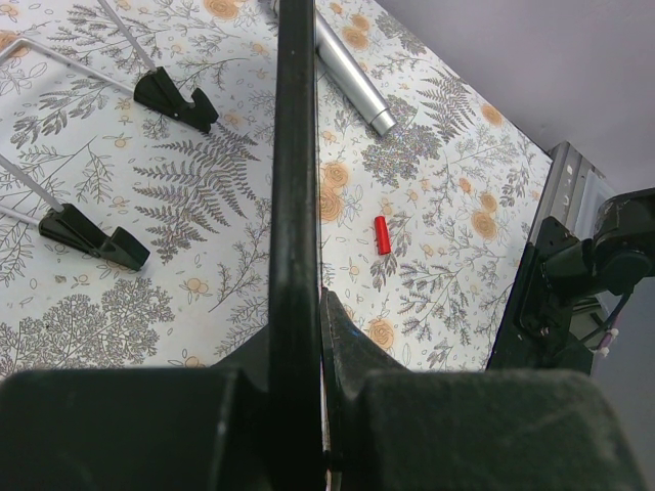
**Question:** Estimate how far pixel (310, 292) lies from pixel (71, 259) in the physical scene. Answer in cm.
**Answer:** About 28.3 centimeters apart.

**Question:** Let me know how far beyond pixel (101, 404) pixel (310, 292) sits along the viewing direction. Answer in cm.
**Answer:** Looks like 3.4 centimeters.

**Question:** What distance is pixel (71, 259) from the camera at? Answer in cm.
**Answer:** Roughly 28.7 centimeters.

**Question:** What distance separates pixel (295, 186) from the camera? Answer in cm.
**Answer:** Pixel (295, 186) sits about 7.1 centimeters away.

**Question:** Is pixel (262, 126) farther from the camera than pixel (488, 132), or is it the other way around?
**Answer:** The farther one is pixel (488, 132).

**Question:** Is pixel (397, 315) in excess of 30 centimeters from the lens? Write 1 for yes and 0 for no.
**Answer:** 1

